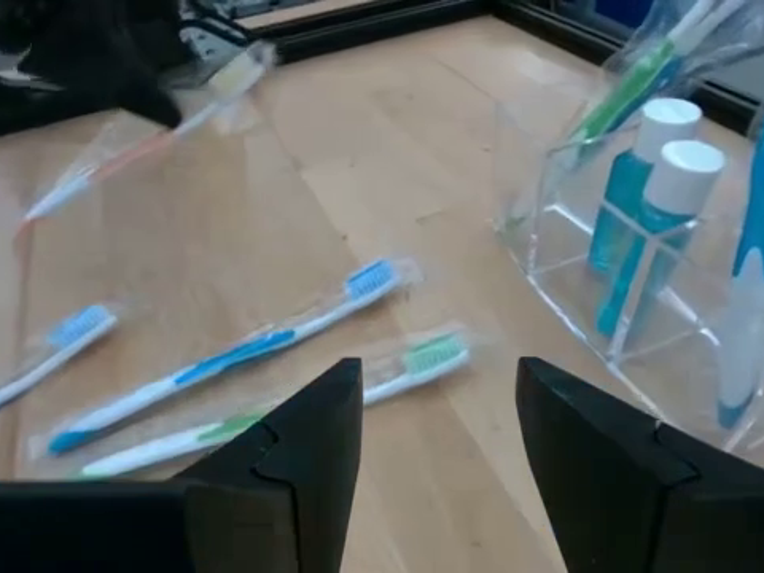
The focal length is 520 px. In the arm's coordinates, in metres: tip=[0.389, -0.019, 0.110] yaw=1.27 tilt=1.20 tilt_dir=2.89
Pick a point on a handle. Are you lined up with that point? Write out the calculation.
Handle: at (67, 188)
Going straight down, the gripper lands at: (458, 570)
Offset right in the picture ≈ -0.271 m
Offset up in the picture ≈ 0.276 m
Picture right, in the arm's axes = (cos(yaw), sin(yaw)) = (cos(1.27), sin(1.27)) = (0.296, 0.955)
Picture up, in the arm's axes = (-sin(yaw), cos(yaw)) = (-0.955, 0.296)
Move = offset right × picture right + offset up × picture up = -0.271 × (0.296, 0.955) + 0.276 × (-0.955, 0.296) = (-0.344, -0.177) m
New position = tip + move = (0.389, -0.019) + (-0.344, -0.177) = (0.045, -0.196) m
Length of the move = √((-0.344)² + (-0.177)²) = 0.387 m
Lined up (within 0.02 m)? 0.387 ≥ 0.02, so no
